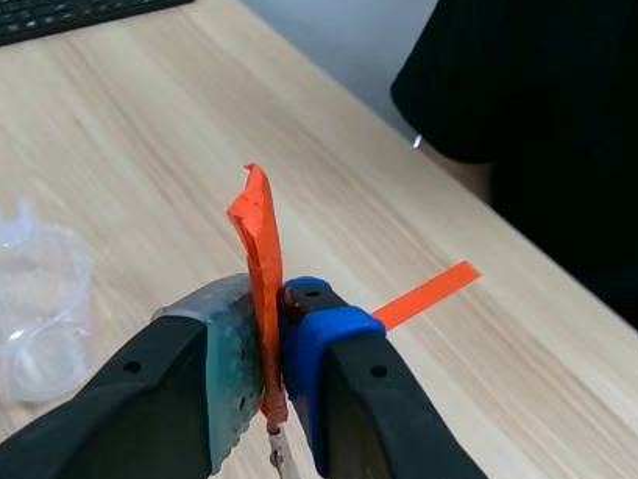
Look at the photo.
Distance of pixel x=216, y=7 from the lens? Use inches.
30.1 inches.
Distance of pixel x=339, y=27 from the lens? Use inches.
36.2 inches.
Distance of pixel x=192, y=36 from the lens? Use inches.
28.2 inches.
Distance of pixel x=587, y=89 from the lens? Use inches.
19.9 inches.
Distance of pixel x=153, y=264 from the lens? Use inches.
19.2 inches.
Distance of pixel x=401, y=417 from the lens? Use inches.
3.1 inches.
